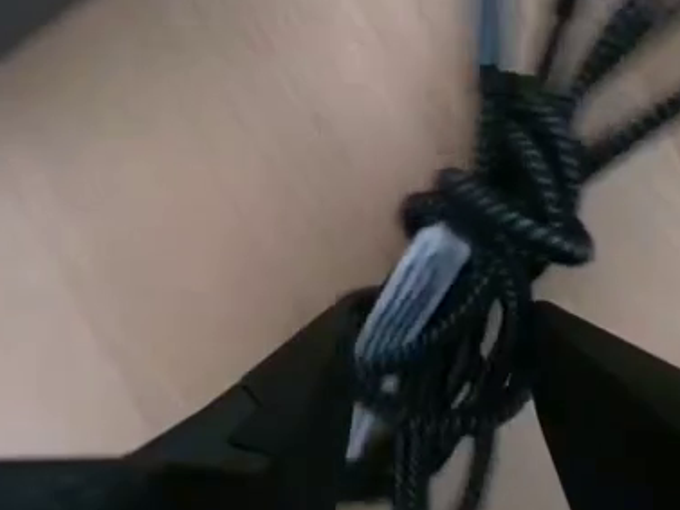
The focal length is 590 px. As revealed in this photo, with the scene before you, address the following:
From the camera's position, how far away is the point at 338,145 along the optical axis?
5.04 inches

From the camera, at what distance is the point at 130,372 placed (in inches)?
5.61

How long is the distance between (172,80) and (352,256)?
0.056m

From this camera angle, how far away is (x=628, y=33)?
11.1 centimetres

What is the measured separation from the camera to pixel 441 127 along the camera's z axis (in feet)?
0.408

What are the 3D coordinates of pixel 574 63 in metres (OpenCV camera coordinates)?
(0.048, -0.040, 0.116)

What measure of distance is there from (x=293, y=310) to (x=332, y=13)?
6.6 centimetres

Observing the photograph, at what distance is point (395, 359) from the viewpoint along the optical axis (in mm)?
108

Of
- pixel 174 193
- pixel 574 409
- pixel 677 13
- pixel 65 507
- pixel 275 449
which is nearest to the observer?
pixel 65 507

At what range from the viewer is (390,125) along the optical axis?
0.412 feet

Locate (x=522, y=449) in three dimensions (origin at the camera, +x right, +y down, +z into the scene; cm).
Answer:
(4.1, 4.4, 13.0)

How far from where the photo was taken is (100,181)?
0.138 metres

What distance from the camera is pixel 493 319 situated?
10.6cm

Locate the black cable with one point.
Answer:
(493, 206)

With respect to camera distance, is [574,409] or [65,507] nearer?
[65,507]

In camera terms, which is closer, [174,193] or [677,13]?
[677,13]

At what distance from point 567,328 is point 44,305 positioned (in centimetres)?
11.8
